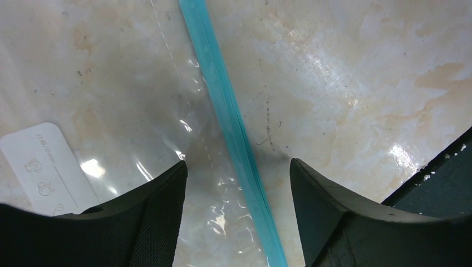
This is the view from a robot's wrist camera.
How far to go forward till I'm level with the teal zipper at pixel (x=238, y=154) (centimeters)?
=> 0.8 cm
